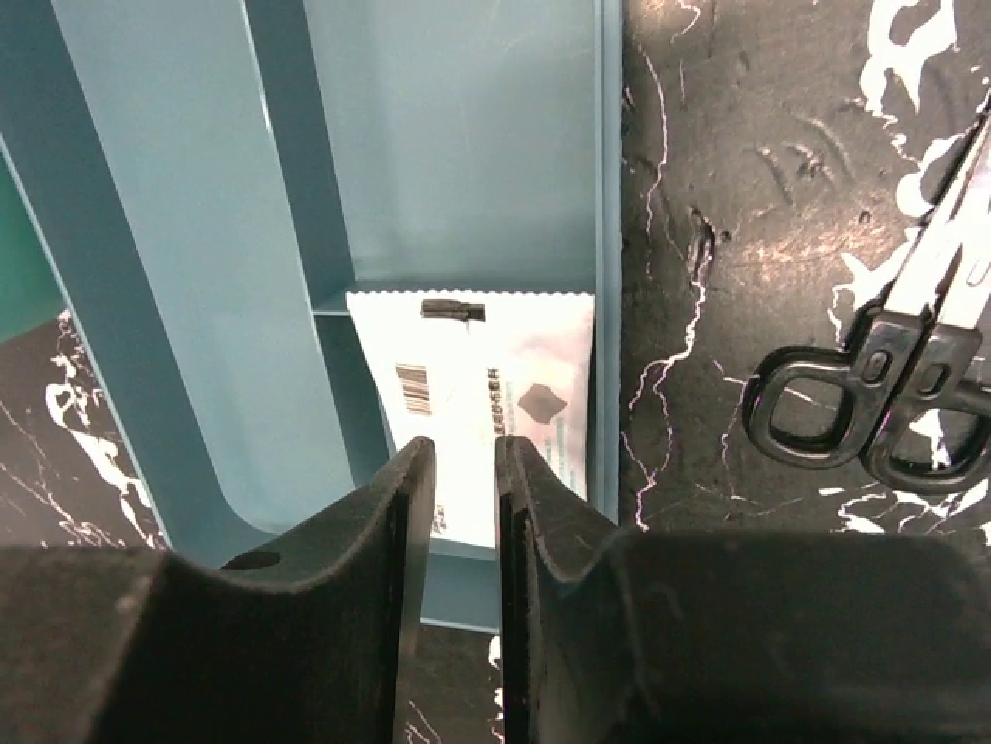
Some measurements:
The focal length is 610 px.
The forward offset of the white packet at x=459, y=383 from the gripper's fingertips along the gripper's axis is 9 millimetres.
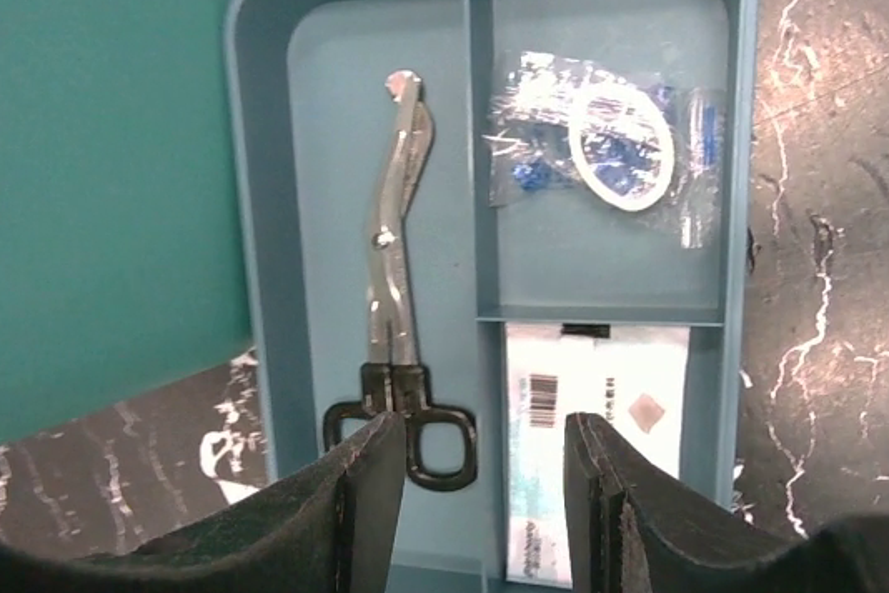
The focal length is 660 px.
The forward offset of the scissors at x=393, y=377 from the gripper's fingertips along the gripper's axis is 61 millimetres.
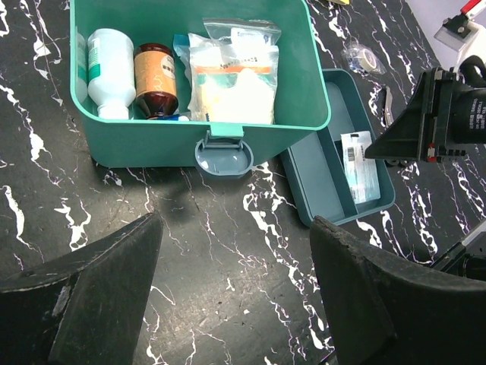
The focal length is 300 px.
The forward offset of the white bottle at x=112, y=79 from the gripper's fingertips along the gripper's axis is 181 millimetres.
